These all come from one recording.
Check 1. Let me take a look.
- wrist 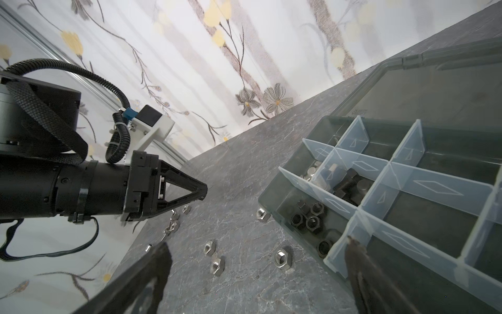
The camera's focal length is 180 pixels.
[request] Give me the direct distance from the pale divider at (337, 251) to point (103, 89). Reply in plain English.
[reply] The real-world distance between the pale divider at (337, 251) and point (103, 89) is approximately 95.1 cm.
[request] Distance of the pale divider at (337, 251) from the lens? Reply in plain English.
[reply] The depth of the pale divider at (337, 251) is 17.5 cm.
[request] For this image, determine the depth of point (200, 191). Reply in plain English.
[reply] Looking through the camera, point (200, 191) is about 26.9 cm away.
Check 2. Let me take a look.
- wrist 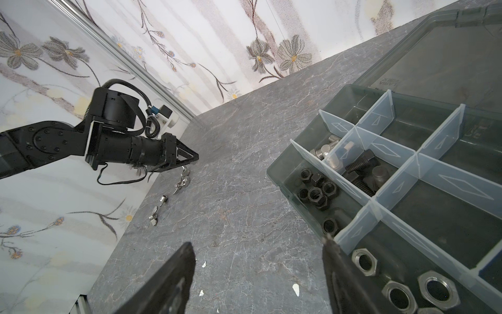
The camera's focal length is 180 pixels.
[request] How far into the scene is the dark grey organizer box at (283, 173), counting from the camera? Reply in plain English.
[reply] The dark grey organizer box at (283, 173) appears at a camera distance of 31.4 cm.
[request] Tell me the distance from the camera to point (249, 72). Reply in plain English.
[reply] The scene depth at point (249, 72) is 61.6 cm.
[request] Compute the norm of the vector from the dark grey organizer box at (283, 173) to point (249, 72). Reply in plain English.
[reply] A straight line from the dark grey organizer box at (283, 173) to point (249, 72) would be 42.7 cm long.
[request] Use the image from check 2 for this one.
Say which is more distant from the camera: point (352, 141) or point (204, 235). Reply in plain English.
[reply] Looking at point (352, 141) and point (204, 235), the one further back is point (204, 235).
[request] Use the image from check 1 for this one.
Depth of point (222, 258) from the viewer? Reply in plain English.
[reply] The scene depth at point (222, 258) is 33.3 cm.
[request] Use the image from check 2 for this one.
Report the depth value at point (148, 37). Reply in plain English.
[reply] From the lens, point (148, 37) is about 62.8 cm away.
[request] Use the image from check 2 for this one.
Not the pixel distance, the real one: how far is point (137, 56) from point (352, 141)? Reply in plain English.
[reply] Point (352, 141) lies at a distance from point (137, 56) of about 84.4 cm.
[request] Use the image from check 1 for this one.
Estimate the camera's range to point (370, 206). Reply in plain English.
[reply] Point (370, 206) is at a depth of 18.8 cm.
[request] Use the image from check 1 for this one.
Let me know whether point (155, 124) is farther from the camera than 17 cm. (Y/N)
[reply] Y
